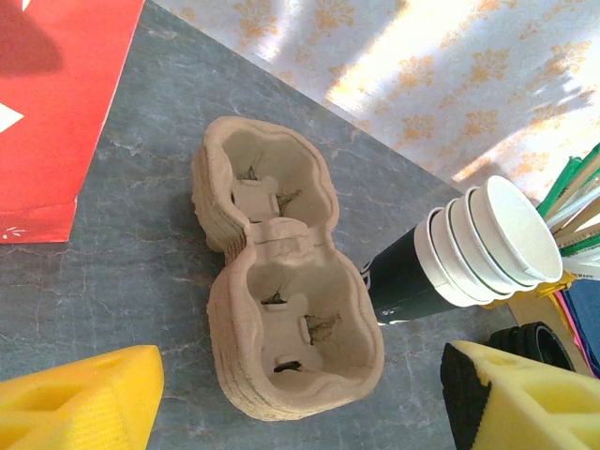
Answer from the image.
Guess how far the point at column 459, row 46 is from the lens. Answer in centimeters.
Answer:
That's 46.8cm.
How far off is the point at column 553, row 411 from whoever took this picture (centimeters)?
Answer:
I'd estimate 6.9cm.
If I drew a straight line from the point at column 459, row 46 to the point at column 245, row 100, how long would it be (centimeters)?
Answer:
About 28.6cm apart.
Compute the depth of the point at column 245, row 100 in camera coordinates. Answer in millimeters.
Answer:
I'd estimate 421mm.
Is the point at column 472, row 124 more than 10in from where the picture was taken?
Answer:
yes
